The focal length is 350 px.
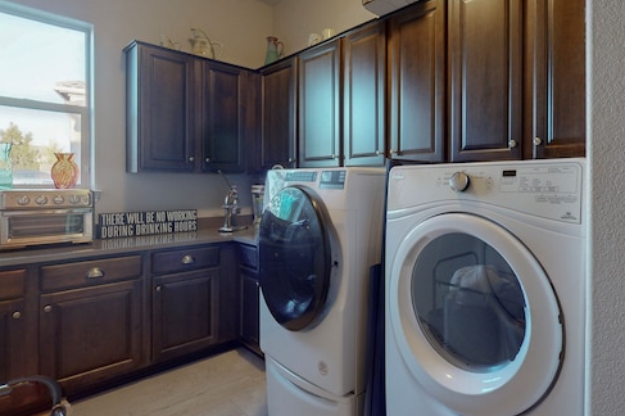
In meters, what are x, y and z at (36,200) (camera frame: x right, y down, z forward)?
(-1.54, -0.05, 2.11)

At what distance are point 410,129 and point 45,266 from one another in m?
2.05

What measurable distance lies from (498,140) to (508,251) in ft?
2.58

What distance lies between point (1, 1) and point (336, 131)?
2205mm

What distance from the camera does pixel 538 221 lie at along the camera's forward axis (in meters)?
0.86

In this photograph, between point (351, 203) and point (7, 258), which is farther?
point (7, 258)

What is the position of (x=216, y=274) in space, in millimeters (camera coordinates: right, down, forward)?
(-651, 446, 2511)

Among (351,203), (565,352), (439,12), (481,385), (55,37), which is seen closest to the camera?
(565,352)

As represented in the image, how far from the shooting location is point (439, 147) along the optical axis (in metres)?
1.71

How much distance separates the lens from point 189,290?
241 cm

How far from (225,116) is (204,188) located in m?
0.65

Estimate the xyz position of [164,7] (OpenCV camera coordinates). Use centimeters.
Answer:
(-116, -160, 277)

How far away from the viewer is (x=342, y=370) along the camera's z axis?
1.39m

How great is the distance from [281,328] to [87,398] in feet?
4.30

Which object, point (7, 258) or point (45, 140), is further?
point (45, 140)

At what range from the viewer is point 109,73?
259 centimetres

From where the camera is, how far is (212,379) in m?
2.29

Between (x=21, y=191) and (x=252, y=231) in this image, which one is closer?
(x=21, y=191)

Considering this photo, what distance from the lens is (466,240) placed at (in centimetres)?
107

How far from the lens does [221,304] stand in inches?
100

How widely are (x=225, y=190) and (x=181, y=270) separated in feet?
3.21

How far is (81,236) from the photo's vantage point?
225cm

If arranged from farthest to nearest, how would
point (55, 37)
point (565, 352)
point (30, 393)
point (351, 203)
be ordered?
point (55, 37)
point (30, 393)
point (351, 203)
point (565, 352)
